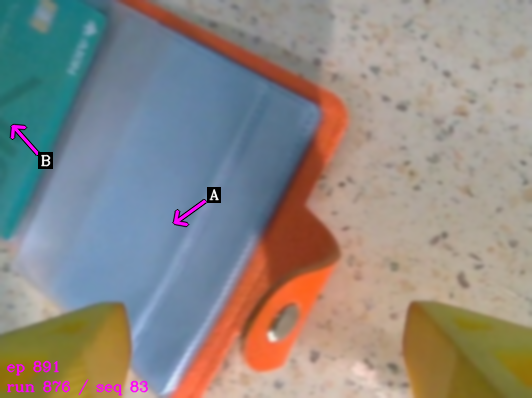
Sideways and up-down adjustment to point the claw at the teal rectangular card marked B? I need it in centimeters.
left: 8.7 centimeters, then up: 0.9 centimeters

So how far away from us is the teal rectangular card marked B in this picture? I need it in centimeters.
roughly 16.2 centimeters

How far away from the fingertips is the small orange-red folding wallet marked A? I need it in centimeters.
roughly 5.2 centimeters

